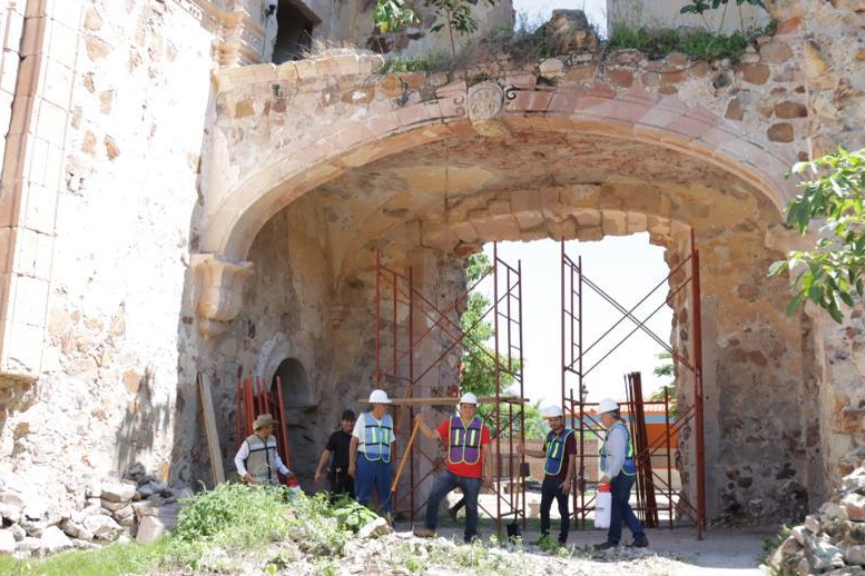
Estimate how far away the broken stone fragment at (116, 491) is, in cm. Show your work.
Edges: (100, 492), (137, 492)
True size ≈ 25.0 cm
Size in pixels = 137 - 100 = 37 px
Focal length ≈ 1070 px
Depth = focal length · true size / size in pixels = 1070 · 25.0 / 37 = 723.0 cm
